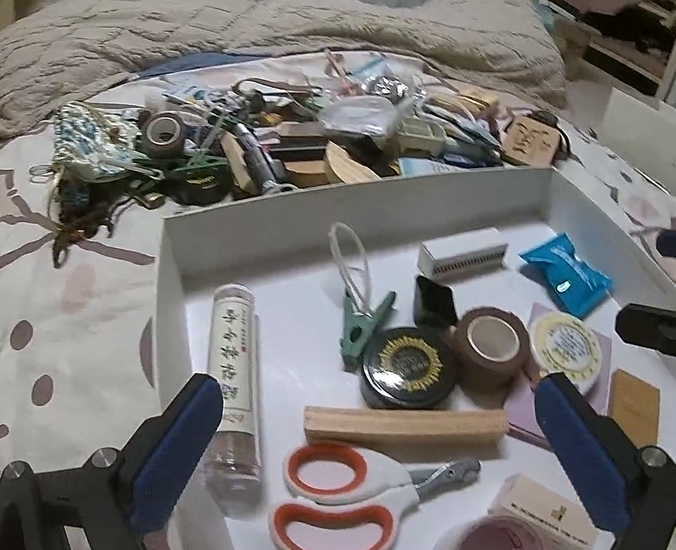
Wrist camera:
Q: how far apart the surface at x=562, y=515 and the surface at x=424, y=326
A: 13.1 centimetres
Q: how far apart the surface at x=324, y=351 and the surface at x=221, y=534
A: 11.4 centimetres
Q: how far apart the surface at x=580, y=451 and the surface at x=624, y=449
A: 1.3 centimetres
